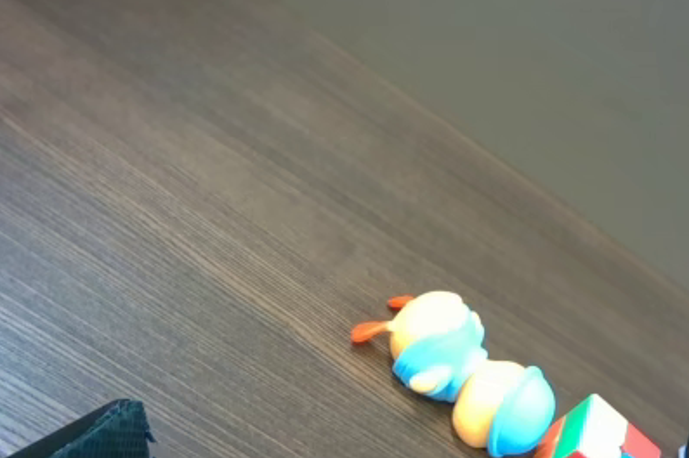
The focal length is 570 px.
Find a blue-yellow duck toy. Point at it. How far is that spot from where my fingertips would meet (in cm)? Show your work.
Where the fingertips would meet: pixel (415, 427), depth ≈ 9.5 cm
Blue-yellow duck toy: pixel (498, 392), depth ≈ 30.2 cm
Ahead = object depth - fingertip depth = 30.2 - 9.5 = 20.7 cm
Right of the fingertips ≈ 4.2 cm
Down from the fingertips ≈ 5.4 cm
Total distance = sqrt(ahead^2 + right^2 + down^2) = sqrt(20.7^2 + 4.2^2 + 5.4^2) = 21.8 cm
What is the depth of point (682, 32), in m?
0.529
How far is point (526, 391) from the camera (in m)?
0.301
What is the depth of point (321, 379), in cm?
29.8
